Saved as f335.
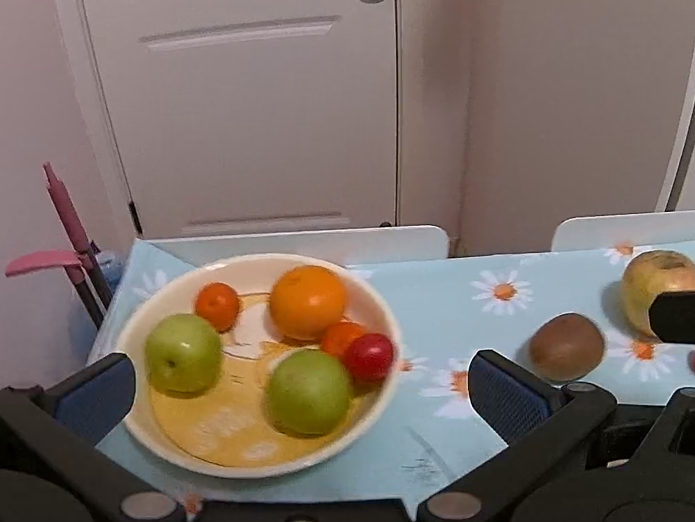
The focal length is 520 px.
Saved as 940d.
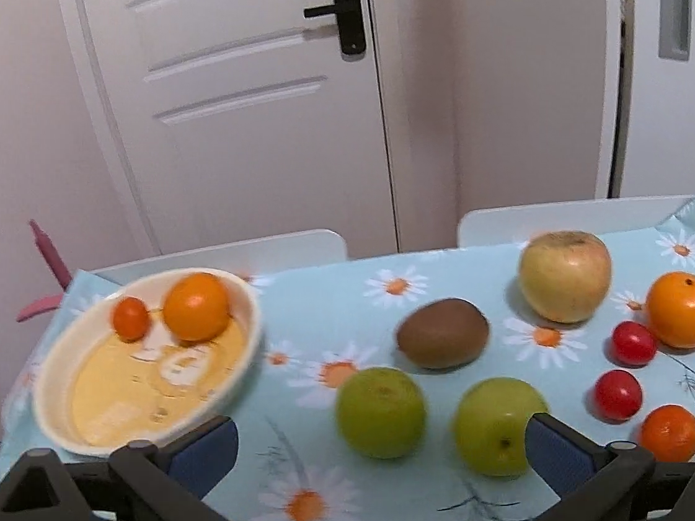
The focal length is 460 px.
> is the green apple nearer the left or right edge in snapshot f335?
left
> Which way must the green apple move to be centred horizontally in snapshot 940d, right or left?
left
